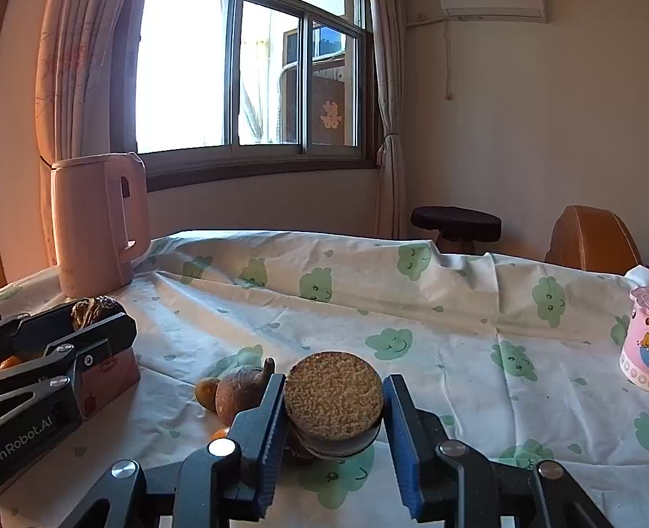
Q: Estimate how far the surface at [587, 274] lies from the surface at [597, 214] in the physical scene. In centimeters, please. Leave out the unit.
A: 106.7
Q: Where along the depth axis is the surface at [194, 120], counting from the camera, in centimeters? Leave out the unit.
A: 135.0
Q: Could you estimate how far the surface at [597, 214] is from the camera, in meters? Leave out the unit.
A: 1.030
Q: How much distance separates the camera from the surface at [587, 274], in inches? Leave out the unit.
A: 13.2
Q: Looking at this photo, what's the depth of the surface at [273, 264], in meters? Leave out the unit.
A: 0.441
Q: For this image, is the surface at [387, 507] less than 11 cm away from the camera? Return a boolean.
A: false
